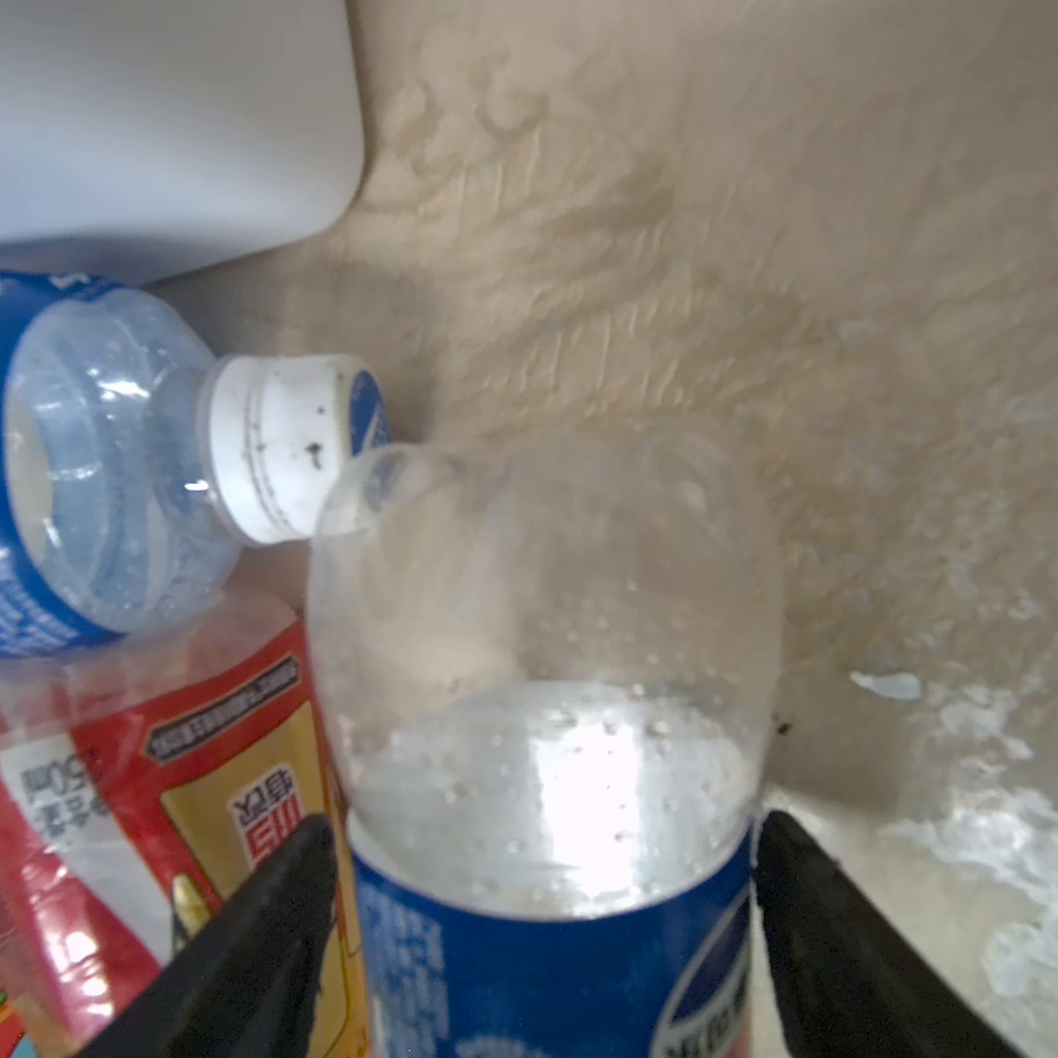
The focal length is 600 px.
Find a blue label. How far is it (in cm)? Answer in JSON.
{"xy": [621, 986], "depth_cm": 6.5}
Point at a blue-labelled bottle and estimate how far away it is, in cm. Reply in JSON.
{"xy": [3, 472], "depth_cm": 8.2}
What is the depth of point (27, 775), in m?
0.088
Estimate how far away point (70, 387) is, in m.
0.088
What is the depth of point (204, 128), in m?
0.081
